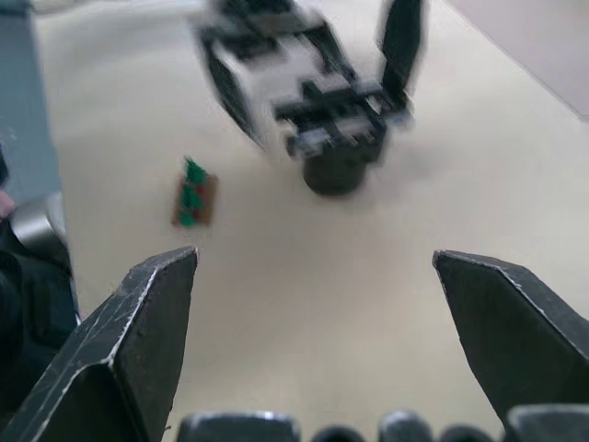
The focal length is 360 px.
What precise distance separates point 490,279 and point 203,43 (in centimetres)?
21.0

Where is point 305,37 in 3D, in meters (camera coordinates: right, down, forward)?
(0.006, -0.119, 0.237)

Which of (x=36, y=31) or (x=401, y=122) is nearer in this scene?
(x=401, y=122)

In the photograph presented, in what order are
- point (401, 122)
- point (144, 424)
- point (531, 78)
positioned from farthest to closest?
point (531, 78)
point (401, 122)
point (144, 424)

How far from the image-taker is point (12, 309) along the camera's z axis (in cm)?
30.3

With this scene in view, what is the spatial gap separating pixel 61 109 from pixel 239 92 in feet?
0.659

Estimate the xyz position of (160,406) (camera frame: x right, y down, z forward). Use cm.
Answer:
(-2.7, 3.8, 7.1)

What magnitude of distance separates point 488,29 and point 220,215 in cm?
30.8

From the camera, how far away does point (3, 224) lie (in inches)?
15.01

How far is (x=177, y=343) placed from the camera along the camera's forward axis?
82 mm

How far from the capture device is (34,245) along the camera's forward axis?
376mm

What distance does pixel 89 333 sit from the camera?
60 mm

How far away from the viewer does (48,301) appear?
334mm

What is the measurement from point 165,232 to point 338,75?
15.0cm

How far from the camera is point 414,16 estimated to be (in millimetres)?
171

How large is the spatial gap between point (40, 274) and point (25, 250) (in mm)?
44

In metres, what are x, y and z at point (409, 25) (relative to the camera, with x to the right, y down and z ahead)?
(0.056, -0.094, 0.175)

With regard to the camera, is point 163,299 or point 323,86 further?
point 323,86

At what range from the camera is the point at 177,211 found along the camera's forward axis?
0.246 m

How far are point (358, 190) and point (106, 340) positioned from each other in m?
0.209

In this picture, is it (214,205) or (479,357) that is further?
(214,205)

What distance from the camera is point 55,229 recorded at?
14.98 inches

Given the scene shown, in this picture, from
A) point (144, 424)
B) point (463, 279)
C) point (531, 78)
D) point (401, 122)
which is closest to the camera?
point (144, 424)
